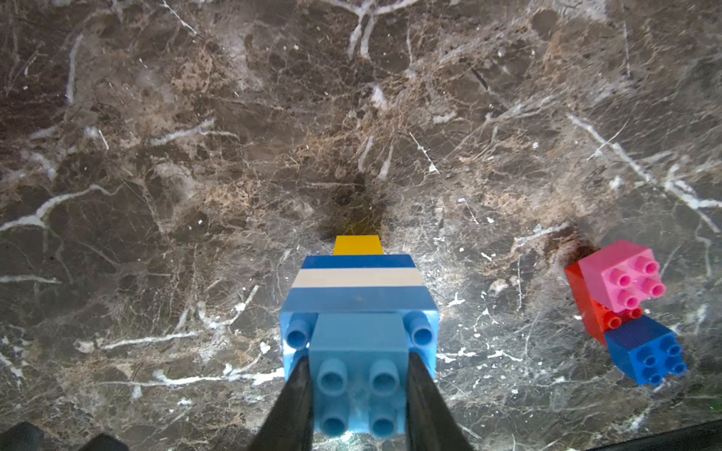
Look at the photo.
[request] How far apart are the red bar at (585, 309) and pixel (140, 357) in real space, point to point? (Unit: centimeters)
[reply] roughly 37.0 cm
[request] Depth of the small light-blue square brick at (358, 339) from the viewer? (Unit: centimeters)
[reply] 8.6 cm.
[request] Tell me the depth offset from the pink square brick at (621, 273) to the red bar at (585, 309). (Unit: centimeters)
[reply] Around 4.3 cm deeper.
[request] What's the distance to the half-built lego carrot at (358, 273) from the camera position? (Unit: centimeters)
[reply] I'd estimate 12.7 cm.
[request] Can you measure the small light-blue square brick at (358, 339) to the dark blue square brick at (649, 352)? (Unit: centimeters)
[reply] It comes to 22.4 cm.
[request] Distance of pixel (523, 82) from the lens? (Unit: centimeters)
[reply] It's 17.0 cm away.
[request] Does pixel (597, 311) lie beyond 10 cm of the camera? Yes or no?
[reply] Yes.
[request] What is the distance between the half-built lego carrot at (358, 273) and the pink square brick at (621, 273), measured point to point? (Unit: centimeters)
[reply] approx 16.7 cm
